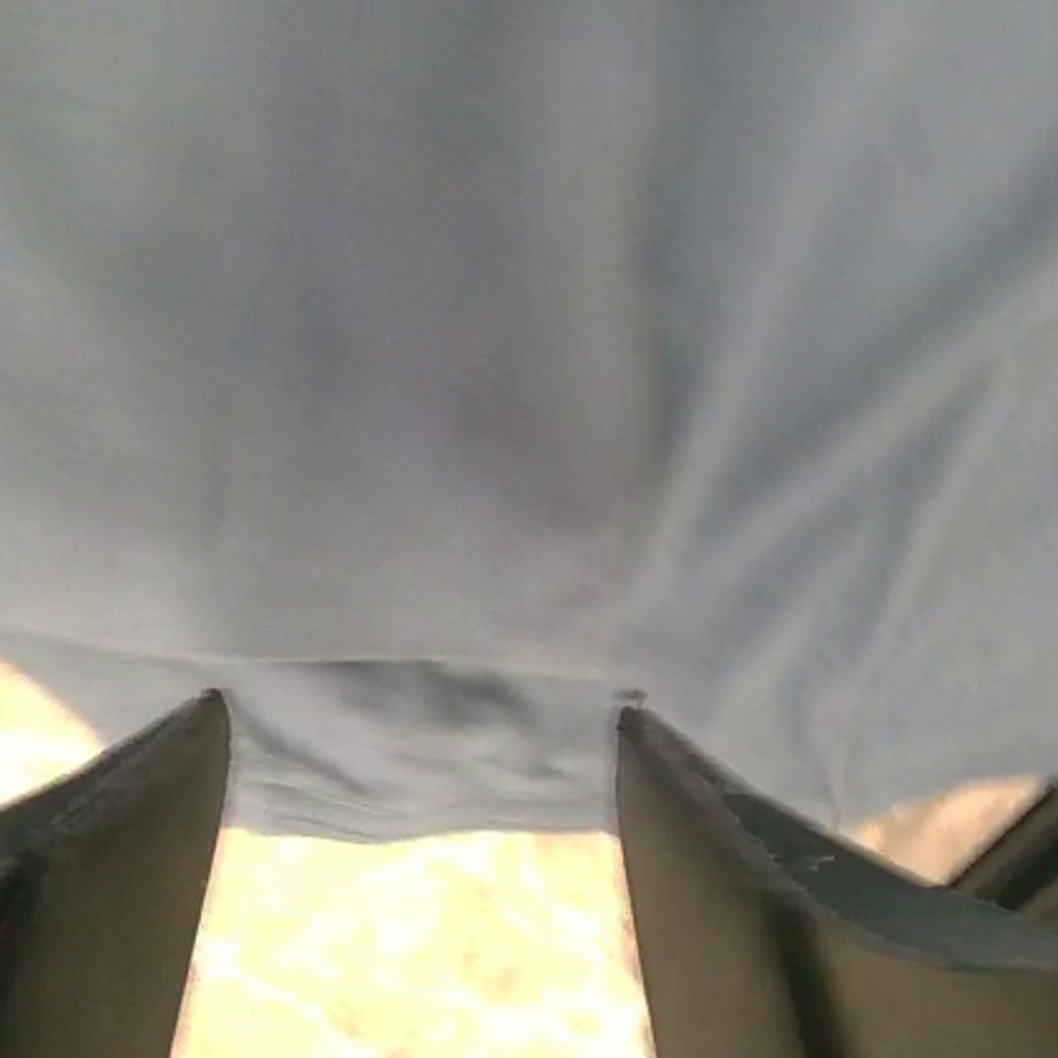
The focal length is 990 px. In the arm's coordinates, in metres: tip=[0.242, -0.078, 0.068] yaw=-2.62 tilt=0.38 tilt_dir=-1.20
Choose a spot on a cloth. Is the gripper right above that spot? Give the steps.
Cloth: at (425, 375)
Where the gripper would land: (415, 549)
Gap right in the image ~ 0.002 m
Gap up in the image ~ 0.037 m
Image right, in the arm's axes = (cos(yaw), sin(yaw)) = (cos(-2.62), sin(-2.62)) = (-0.867, -0.498)
Image up, in the arm's axes = (-sin(yaw), cos(yaw)) = (0.498, -0.867)
Move = gap right * image right + gap up * image up = 0.002 * (-0.867, -0.498) + 0.037 * (0.498, -0.867) = (0.017, -0.033) m
New position = tip + move = (0.242, -0.078) + (0.017, -0.033) = (0.259, -0.111) m
Length of the move = sqrt(0.017**2 + (-0.033)**2) = 0.037 m
Lined up (within 0.02 m)? 0.037 >= 0.02, so no
